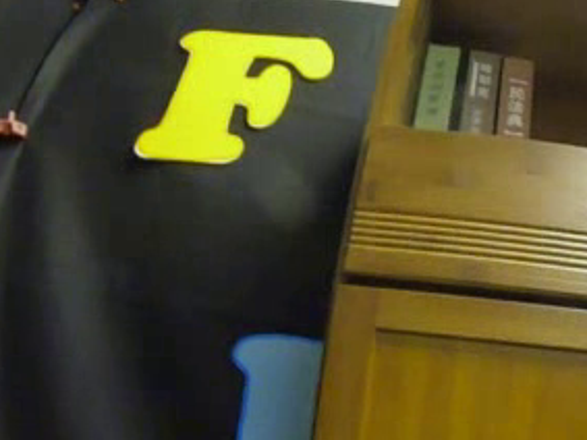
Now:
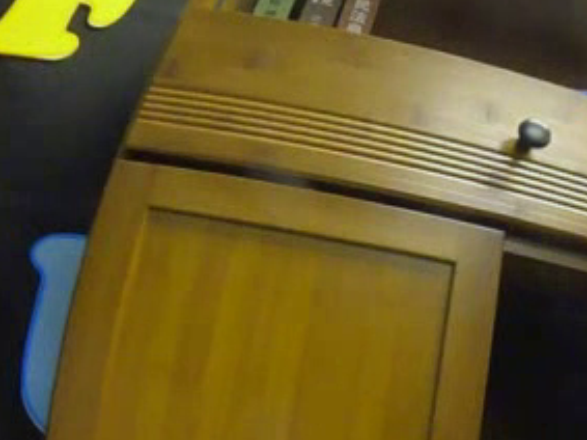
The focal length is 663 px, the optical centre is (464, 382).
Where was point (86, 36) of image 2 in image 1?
[249, 137]
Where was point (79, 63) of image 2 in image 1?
[249, 165]
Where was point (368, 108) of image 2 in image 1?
[558, 217]
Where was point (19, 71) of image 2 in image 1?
[190, 176]
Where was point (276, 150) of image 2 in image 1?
[484, 266]
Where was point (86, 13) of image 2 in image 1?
[243, 114]
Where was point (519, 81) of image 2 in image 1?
out of view
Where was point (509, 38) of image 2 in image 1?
out of view
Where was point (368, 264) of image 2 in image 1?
[582, 367]
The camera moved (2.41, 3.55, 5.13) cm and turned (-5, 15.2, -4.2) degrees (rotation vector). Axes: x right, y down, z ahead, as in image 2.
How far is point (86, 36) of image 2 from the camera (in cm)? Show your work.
In image 1: (249, 137)
Lens distortion: too large to triangulate
Depth by eye ≈ 72.8 cm
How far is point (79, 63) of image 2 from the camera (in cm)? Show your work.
In image 1: (249, 165)
Lens distortion: too large to triangulate
Depth by eye ≈ 72.7 cm
